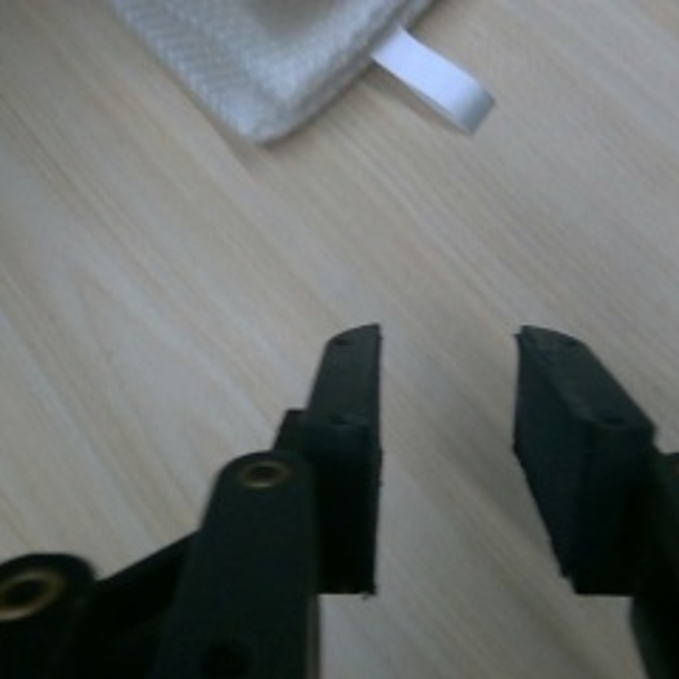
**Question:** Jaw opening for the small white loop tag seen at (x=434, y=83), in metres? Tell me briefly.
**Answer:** Close to 0.011 m.

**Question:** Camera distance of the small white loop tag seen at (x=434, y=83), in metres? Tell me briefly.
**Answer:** Estimated at 0.149 m.

